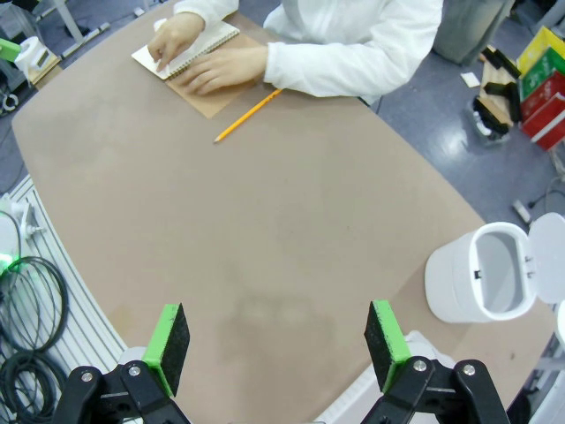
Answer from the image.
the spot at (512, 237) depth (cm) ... 38.3
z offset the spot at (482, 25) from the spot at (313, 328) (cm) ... 95.5
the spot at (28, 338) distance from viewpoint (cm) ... 54.1
